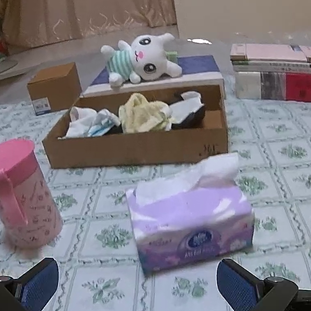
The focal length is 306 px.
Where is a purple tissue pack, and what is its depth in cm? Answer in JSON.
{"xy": [191, 217], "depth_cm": 31.7}
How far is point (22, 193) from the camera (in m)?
0.37
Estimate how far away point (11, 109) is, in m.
0.93
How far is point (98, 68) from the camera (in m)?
1.15
